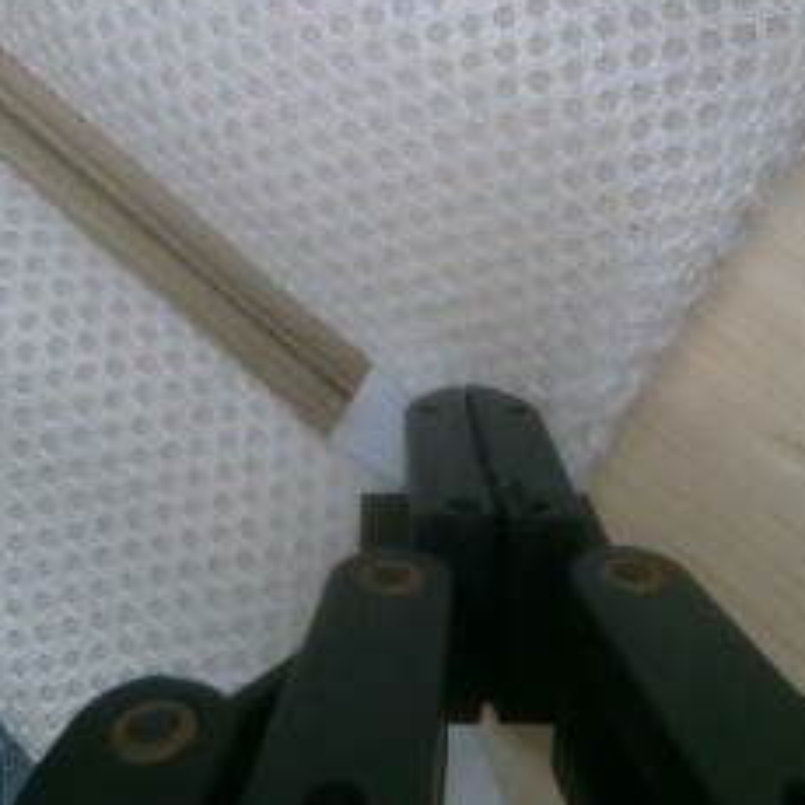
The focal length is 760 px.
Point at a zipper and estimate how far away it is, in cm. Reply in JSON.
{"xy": [92, 194], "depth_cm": 10.0}
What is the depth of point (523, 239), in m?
0.088
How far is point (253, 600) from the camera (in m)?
0.091
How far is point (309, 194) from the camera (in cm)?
9.2
